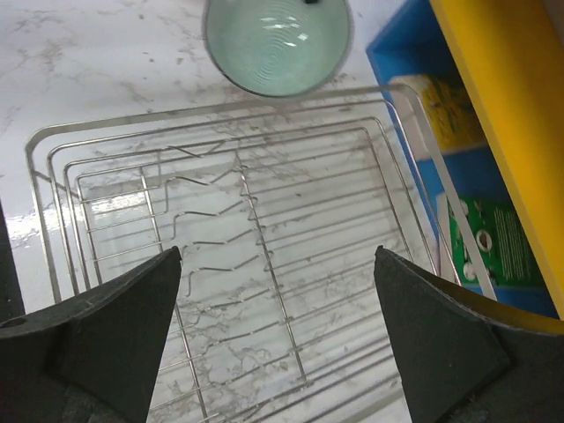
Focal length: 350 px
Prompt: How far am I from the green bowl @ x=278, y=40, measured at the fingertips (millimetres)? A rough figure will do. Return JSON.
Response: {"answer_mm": 235}

